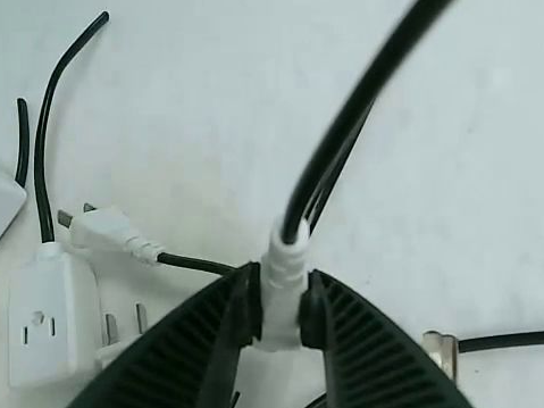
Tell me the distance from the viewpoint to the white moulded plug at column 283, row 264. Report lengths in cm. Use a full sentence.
Seen from the camera, the white moulded plug at column 283, row 264 lies at a depth of 12.2 cm.
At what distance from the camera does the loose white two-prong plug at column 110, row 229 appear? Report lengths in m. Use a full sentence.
The loose white two-prong plug at column 110, row 229 has a depth from the camera of 0.214 m.
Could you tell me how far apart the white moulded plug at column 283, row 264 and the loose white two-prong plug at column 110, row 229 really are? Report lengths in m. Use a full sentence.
A straight line from the white moulded plug at column 283, row 264 to the loose white two-prong plug at column 110, row 229 would be 0.114 m long.
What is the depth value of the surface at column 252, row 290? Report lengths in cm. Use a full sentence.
The camera is separated from the surface at column 252, row 290 by 13.2 cm.
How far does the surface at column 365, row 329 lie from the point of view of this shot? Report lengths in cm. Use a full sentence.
In this image, the depth of the surface at column 365, row 329 is roughly 10.7 cm.
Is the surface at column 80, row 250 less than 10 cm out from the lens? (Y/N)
N
